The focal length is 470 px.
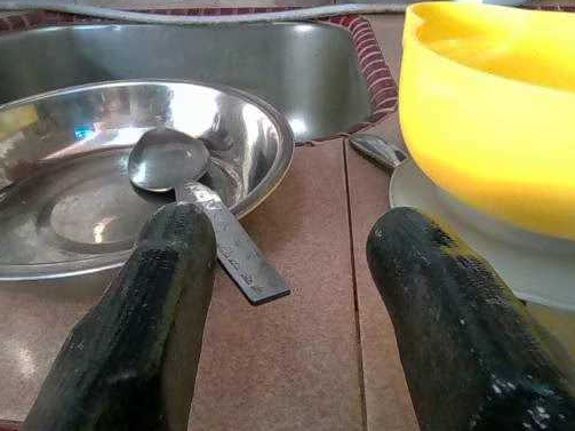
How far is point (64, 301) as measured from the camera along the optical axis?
14.5 cm

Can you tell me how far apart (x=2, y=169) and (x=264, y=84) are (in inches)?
15.09

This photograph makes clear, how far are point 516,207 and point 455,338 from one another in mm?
77

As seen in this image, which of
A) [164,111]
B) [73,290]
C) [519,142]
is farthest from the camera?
[164,111]

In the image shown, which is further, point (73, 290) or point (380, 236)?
point (73, 290)

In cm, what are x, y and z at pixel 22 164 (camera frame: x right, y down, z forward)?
(-12.0, -2.3, 20.0)

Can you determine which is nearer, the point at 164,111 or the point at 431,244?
the point at 431,244

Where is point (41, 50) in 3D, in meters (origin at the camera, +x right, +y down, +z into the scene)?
(-0.286, -0.192, 0.509)

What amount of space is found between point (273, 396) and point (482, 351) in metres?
0.070

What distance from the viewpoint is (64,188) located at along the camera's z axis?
0.199 metres

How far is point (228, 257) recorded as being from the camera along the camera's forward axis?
5.28 inches

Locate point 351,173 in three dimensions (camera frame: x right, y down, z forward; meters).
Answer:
(0.028, -0.019, 0.208)

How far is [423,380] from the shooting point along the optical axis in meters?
0.080

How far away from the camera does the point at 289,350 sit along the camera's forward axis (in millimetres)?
131

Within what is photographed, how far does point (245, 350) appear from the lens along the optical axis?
13.1cm

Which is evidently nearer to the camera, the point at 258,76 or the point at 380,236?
the point at 380,236

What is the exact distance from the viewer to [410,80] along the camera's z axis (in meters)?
0.140

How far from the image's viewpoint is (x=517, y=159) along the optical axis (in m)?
0.120

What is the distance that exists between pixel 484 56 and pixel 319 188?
3.59 inches

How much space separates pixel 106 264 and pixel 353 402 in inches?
2.94

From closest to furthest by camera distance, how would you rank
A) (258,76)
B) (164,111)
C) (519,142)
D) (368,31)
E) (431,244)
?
(431,244)
(519,142)
(164,111)
(368,31)
(258,76)

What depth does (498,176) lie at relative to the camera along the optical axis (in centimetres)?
12.7

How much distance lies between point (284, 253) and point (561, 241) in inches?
3.37
